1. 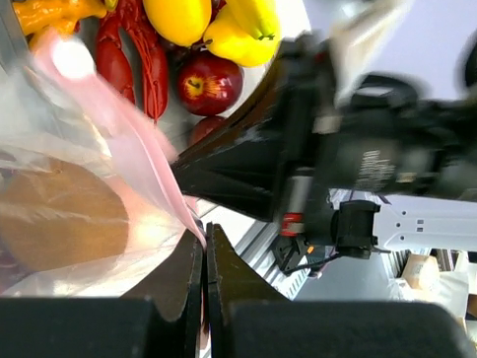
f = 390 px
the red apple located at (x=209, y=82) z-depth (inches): 17
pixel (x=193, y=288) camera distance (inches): 3
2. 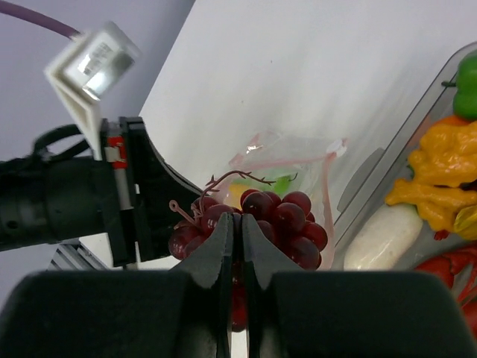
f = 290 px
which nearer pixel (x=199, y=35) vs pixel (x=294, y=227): pixel (x=294, y=227)
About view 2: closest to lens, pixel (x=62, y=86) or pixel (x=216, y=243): pixel (x=216, y=243)
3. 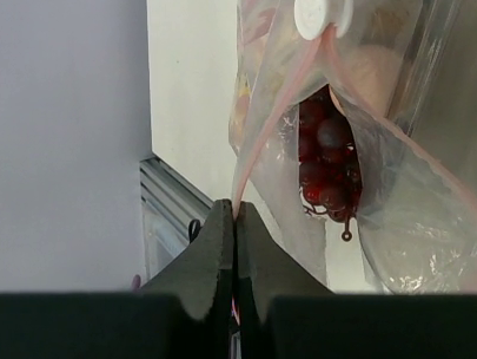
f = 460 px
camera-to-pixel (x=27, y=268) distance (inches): 31
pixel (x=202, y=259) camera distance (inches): 4
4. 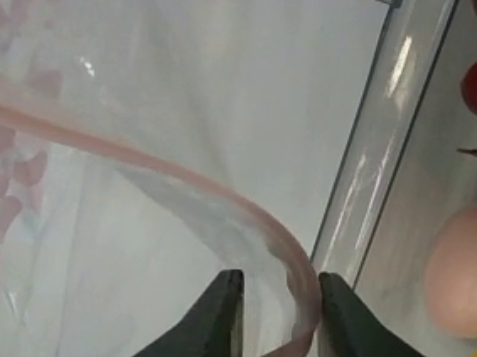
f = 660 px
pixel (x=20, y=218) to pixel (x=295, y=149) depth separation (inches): 4
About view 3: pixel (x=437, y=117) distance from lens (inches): 13
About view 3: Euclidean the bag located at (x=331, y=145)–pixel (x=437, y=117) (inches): 4
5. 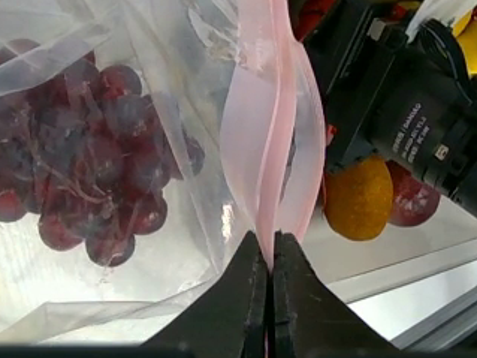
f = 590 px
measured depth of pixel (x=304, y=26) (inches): 16
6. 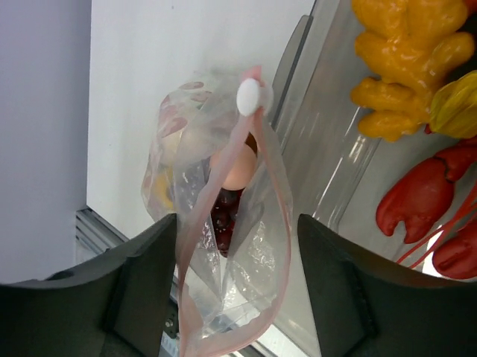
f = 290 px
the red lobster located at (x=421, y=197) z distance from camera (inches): 9
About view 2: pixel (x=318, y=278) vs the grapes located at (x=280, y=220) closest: pixel (x=318, y=278)
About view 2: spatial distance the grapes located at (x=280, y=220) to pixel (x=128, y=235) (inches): 4
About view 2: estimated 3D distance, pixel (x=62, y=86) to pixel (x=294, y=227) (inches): 6
